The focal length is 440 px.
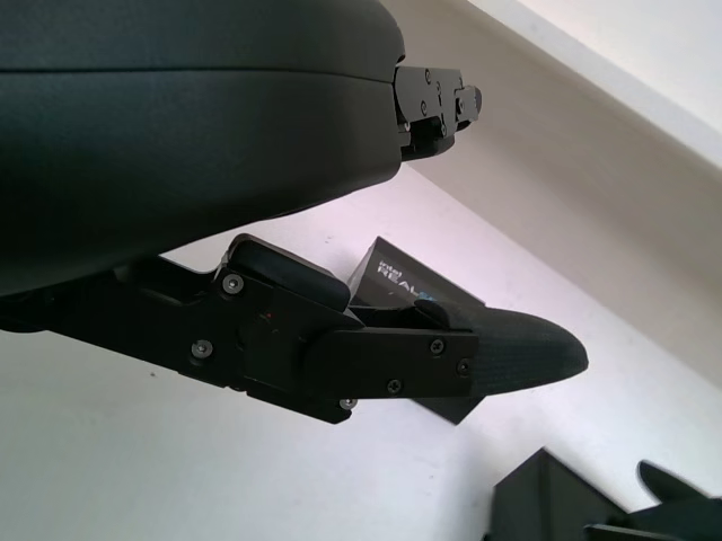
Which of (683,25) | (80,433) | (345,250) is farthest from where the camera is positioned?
(683,25)

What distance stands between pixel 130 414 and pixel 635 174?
541 millimetres

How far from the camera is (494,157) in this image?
1.783ft

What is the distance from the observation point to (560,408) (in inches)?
11.44

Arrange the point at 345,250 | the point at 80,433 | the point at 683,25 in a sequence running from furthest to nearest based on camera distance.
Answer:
the point at 683,25 → the point at 345,250 → the point at 80,433

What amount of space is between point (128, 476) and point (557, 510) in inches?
5.91

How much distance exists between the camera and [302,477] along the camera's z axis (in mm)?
163

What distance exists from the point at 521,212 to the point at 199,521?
20.43 inches

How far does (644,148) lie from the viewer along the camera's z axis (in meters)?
0.477

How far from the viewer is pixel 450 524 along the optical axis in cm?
18.0

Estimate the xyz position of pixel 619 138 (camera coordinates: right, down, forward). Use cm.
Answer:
(28.4, -14.3, 48.1)

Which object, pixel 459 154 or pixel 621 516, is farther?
pixel 459 154

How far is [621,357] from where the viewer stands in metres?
0.418

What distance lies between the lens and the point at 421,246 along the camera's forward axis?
388mm

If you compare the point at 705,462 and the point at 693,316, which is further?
the point at 693,316

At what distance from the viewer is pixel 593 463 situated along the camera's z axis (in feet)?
0.862

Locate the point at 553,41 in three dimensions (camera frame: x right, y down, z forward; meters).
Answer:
(0.191, -0.226, 0.436)

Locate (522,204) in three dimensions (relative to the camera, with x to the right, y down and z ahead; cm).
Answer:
(20.4, -8.0, 55.7)

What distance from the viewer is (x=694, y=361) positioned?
564 millimetres

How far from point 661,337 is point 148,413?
2.045 feet

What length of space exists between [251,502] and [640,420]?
31.7cm

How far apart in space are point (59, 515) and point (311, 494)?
0.254ft

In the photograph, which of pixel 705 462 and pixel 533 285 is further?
pixel 533 285
